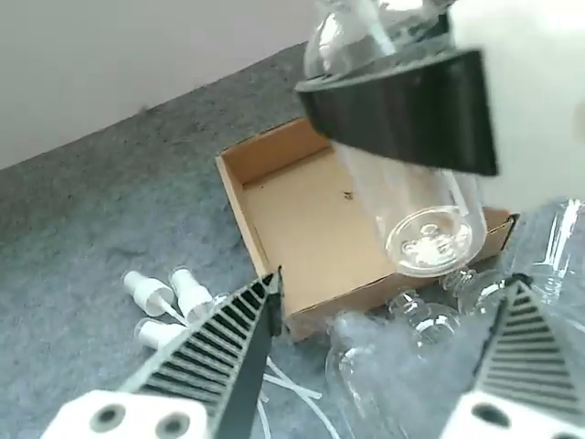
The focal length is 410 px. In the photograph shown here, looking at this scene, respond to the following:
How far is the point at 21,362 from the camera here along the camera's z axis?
0.296 metres

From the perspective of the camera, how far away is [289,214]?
0.320m

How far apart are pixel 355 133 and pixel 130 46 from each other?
14.88 inches

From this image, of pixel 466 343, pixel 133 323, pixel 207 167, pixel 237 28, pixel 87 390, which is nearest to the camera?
pixel 466 343

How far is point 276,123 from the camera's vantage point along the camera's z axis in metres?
0.388

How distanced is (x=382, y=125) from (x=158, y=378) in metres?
0.072

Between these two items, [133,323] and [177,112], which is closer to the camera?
[133,323]

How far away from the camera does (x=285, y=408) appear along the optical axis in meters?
0.238

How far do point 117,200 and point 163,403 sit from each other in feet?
1.087

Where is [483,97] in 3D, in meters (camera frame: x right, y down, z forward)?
(0.032, -0.020, 0.070)

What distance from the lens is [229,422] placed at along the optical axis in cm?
8.3

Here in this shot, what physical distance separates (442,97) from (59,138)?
462 mm

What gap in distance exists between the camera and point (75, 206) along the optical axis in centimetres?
38.3

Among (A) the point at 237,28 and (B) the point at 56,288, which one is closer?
(B) the point at 56,288

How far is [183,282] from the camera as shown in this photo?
286mm

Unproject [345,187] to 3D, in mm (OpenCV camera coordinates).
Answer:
(42, -25, 323)

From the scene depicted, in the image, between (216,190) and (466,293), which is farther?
(216,190)

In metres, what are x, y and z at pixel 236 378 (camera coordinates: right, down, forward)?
(-0.012, 0.034, 0.089)

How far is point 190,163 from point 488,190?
1.093ft

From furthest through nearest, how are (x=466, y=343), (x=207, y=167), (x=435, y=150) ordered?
(x=207, y=167), (x=466, y=343), (x=435, y=150)

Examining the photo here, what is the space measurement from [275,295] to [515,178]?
0.072 meters

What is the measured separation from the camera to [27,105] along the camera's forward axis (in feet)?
1.337

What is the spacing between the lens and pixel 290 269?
290mm
